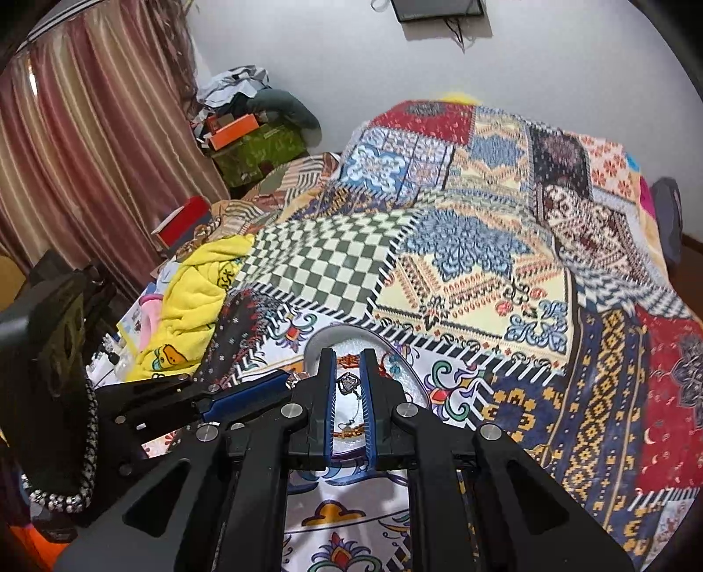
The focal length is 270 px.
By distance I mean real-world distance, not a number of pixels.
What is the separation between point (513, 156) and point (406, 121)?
25.9 centimetres

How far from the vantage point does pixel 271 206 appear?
0.93 metres

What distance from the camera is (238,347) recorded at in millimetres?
271

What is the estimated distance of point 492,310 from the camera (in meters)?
0.19

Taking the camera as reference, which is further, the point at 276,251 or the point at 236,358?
the point at 276,251

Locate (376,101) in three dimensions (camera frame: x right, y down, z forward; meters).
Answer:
(0.184, -1.026, 1.209)

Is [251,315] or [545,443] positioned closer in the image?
[545,443]

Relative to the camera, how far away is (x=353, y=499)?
0.14 metres

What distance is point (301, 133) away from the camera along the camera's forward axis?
1.59 m

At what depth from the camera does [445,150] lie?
19.62 inches

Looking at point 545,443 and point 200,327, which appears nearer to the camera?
point 545,443

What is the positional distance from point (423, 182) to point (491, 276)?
0.35m

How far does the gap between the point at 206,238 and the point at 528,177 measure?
3.076 feet

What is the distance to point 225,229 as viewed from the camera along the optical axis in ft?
2.67

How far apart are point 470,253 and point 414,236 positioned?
0.194 ft

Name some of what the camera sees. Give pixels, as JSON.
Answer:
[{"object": "curtain", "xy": [87, 144]}, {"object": "thin chain", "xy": [349, 382]}, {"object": "tin", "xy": [319, 342]}]

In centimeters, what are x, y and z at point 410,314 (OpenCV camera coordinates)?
(5.6, 1.9, 21.9)

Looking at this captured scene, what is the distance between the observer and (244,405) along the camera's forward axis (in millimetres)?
133
